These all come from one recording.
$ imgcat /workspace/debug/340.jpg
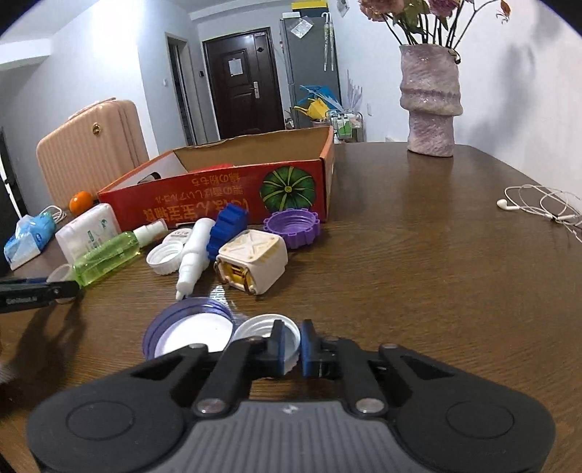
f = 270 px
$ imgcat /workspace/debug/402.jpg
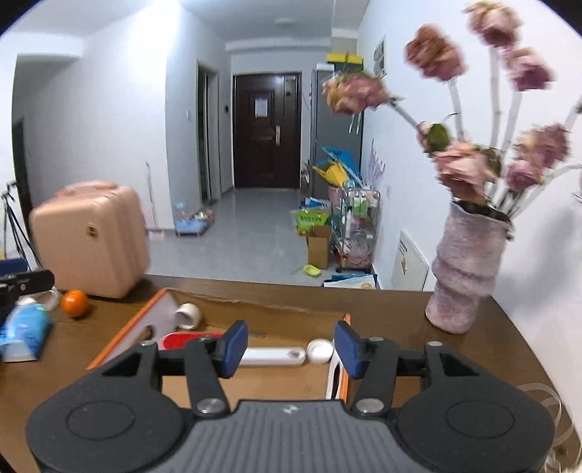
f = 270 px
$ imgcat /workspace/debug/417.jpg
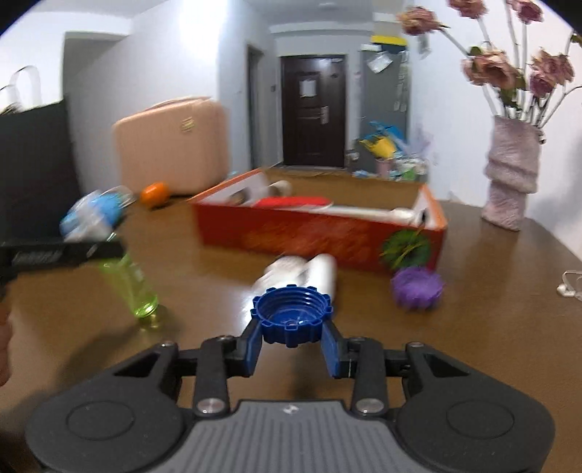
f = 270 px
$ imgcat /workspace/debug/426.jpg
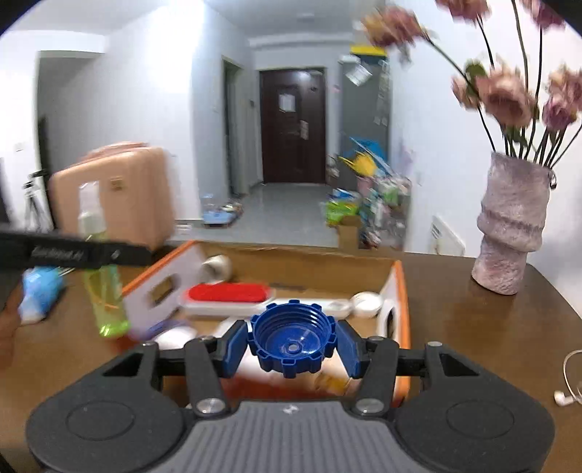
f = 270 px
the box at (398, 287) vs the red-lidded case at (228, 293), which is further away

red-lidded case

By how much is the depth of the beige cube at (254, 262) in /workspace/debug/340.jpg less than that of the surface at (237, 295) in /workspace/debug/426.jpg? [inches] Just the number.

6.6

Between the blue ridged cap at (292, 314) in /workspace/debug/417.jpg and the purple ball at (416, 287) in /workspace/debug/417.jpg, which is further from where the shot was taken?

purple ball

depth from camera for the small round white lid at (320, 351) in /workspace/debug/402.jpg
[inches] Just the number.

16.1

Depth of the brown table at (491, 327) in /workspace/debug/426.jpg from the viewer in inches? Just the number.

12.3

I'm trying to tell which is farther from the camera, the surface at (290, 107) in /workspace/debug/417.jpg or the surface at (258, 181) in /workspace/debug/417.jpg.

surface at (290, 107) in /workspace/debug/417.jpg

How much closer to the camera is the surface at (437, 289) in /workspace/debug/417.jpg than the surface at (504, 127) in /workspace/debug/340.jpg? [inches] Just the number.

7.0

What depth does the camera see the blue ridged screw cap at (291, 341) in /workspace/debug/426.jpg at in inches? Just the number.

5.8

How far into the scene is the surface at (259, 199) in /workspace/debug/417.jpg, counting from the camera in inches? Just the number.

20.0

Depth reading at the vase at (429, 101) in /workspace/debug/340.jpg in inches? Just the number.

15.9

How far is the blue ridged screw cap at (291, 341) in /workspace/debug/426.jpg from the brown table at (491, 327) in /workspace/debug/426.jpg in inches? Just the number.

13.5

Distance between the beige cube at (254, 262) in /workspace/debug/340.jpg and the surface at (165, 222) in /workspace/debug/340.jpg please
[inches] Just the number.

7.3

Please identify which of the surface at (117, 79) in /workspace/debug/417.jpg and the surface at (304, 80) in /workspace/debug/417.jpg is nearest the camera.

surface at (117, 79) in /workspace/debug/417.jpg

